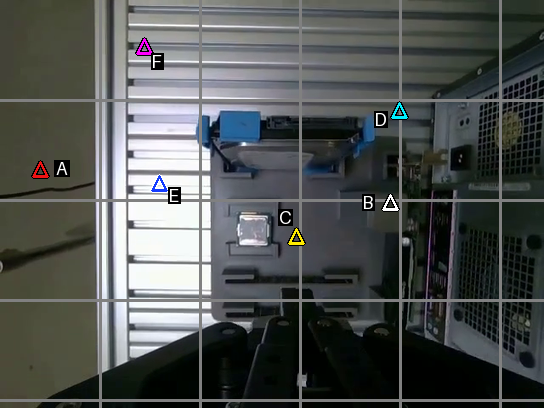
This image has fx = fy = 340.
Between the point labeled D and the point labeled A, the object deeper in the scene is the point labeled A.
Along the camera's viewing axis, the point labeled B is 234mm out.
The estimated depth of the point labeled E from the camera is 375mm.
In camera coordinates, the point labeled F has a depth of 370mm.
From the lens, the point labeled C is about 370mm away.
